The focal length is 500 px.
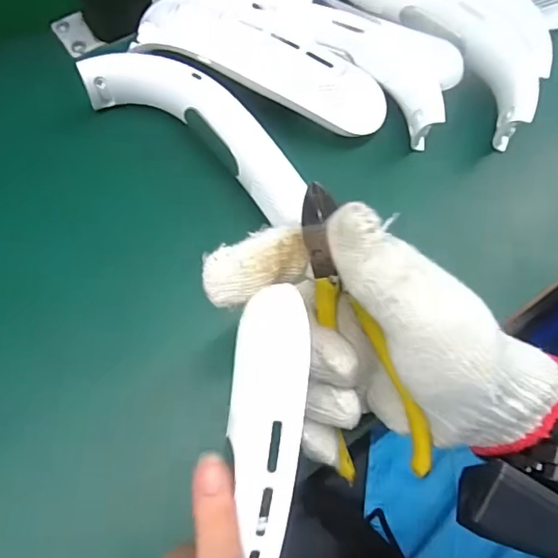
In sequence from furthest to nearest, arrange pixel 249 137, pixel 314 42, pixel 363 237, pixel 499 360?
pixel 314 42, pixel 249 137, pixel 499 360, pixel 363 237

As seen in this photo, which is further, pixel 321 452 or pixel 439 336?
pixel 321 452

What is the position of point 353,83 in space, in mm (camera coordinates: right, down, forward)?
(55, -145, 382)

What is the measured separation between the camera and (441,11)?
0.390m

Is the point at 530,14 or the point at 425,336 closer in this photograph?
the point at 425,336

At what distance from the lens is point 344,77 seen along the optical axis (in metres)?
0.381

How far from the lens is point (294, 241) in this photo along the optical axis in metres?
0.226

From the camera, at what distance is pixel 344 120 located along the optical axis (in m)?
0.378

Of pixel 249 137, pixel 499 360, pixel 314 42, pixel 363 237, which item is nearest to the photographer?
pixel 363 237

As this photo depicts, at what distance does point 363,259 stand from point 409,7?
29.7 cm

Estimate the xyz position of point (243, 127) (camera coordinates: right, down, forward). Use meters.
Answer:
(-0.024, -0.097, 0.324)

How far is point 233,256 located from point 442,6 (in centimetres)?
29.7

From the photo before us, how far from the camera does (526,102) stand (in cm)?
35.9

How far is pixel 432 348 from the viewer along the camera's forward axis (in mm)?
205

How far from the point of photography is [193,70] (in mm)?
333

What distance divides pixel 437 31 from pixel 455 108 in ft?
0.218

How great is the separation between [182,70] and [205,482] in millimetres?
263

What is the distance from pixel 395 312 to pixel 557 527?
0.397ft

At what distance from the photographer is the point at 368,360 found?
0.242m

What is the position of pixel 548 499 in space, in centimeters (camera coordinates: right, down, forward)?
(11.5, 9.5, 21.9)

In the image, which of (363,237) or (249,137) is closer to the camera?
(363,237)

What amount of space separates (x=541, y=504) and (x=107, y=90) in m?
0.355

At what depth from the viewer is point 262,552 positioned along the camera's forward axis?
0.199m
